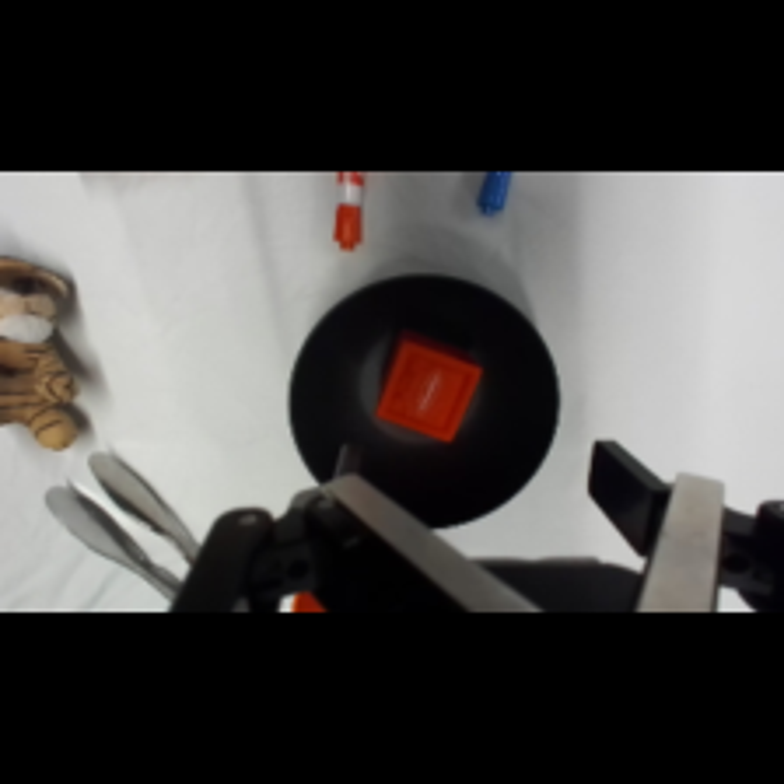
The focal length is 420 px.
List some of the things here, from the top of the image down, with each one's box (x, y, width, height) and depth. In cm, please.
red marker: [336, 172, 32, 80]; 28.6 cm
orange plastic object: [336, 203, 28, 49]; 28.6 cm
tiger plush toy: [0, 259, 77, 193]; 29.8 cm
black round bowl: [290, 276, 270, 252]; 32.0 cm
orange plastic object: [378, 336, 105, 105]; 29.1 cm
silver butter knife: [91, 455, 109, 109]; 34.1 cm
silver butter knife: [46, 486, 136, 116]; 35.0 cm

